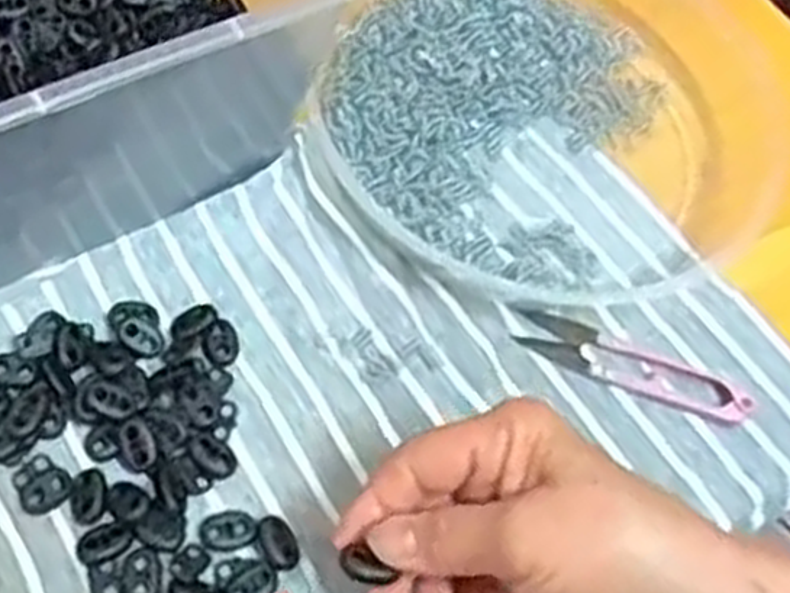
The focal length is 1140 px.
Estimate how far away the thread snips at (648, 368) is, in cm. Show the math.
Opposite edges: (521, 317), (753, 411)
Real size ≈ 11.0 cm
Size in pixels = √((753 − 521)² + (411 − 317)²) = 250 px
Distance from the camera = focal length × real size / size in pixels = 1140 × 11.0 / 250 = 50.2 cm
